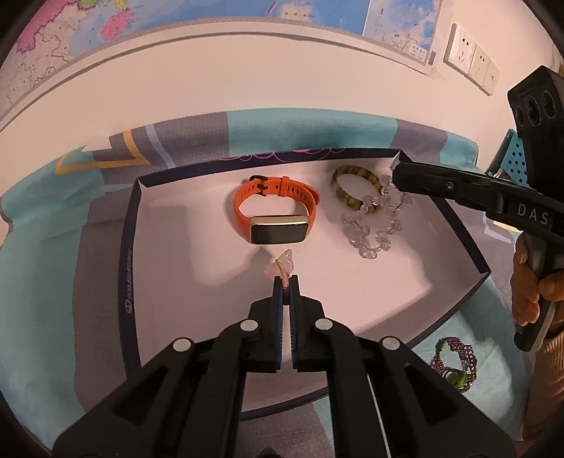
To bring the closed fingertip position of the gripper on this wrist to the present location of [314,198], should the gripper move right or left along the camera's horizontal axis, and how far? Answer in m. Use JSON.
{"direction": "right", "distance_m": 0.027}

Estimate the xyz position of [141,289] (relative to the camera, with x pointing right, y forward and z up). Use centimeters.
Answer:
(-9.8, 12.1, -4.3)

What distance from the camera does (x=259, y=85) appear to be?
0.205 metres

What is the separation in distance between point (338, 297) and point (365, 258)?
0.043 meters

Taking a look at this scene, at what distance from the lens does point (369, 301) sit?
0.147 metres

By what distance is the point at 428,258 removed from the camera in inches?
6.96

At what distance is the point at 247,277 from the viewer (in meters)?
0.148

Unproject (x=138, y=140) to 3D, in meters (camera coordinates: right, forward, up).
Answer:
(-0.160, 0.185, 0.096)

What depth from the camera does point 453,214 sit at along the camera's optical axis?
0.181 m

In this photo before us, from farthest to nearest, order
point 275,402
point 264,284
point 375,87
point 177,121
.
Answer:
1. point 375,87
2. point 177,121
3. point 264,284
4. point 275,402

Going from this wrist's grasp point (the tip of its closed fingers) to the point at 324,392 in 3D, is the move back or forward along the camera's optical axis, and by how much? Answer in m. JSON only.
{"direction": "back", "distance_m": 0.046}

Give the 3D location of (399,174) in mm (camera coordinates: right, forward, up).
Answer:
(75, 123, 34)

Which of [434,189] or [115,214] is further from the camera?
[115,214]

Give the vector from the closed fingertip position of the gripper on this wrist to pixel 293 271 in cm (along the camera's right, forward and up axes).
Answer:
(0.7, 2.4, 0.3)

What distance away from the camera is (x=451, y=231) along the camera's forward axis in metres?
0.185

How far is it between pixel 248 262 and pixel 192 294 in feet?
0.152

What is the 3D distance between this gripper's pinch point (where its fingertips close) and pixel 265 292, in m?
0.020

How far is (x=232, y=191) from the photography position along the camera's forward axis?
0.192 meters

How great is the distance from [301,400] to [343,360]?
0.049m

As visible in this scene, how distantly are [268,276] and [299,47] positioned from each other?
0.237 metres

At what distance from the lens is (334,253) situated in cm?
16.7

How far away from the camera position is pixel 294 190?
0.190 m

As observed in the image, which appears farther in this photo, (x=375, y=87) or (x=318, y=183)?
(x=375, y=87)

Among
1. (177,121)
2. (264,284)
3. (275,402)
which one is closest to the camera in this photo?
(275,402)

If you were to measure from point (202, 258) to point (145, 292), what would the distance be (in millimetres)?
51

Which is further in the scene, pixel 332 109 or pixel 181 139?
pixel 332 109

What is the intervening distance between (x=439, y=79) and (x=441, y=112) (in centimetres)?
8.0
